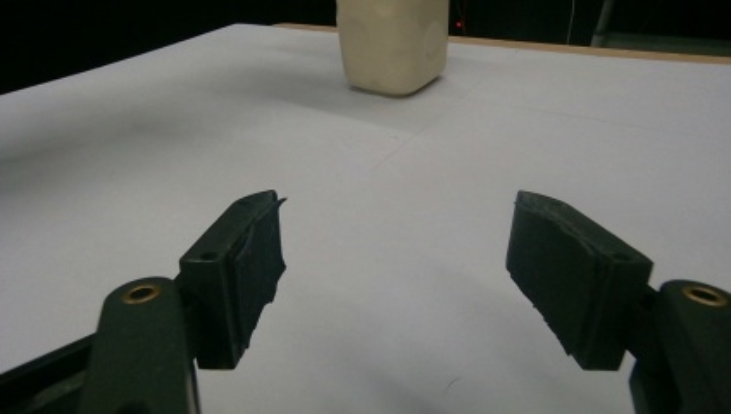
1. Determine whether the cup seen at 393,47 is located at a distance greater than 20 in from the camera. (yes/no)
No.
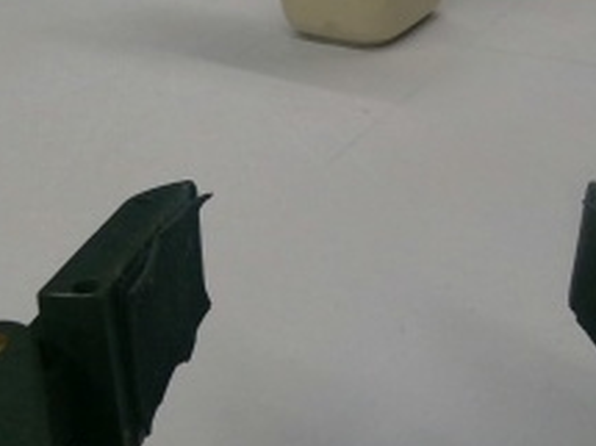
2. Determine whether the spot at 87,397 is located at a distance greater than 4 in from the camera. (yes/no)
No.
